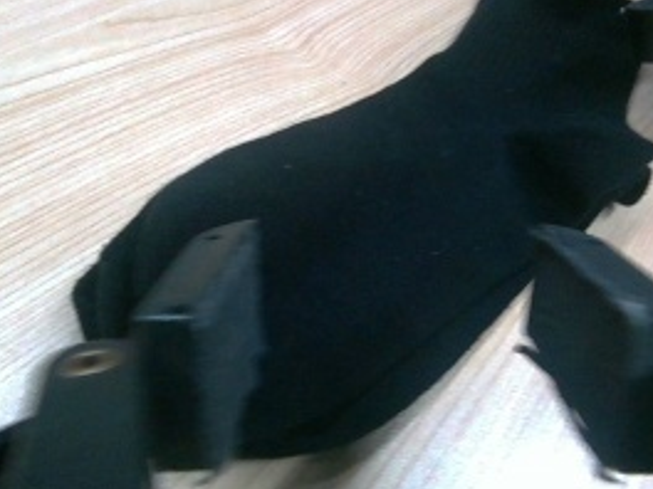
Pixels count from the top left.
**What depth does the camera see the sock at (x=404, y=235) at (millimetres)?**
In camera coordinates, the sock at (x=404, y=235) has a depth of 157 mm.

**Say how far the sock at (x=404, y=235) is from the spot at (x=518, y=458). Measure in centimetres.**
A straight line from the sock at (x=404, y=235) to the spot at (x=518, y=458) would be 6.6 cm long.

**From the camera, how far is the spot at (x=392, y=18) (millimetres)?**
The range from the camera to the spot at (x=392, y=18) is 234 mm.

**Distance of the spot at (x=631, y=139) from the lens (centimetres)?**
From where the picture was taken, the spot at (x=631, y=139) is about 19.3 cm away.

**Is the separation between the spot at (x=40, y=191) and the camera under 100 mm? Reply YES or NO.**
NO

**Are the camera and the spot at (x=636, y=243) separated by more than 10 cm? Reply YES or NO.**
YES

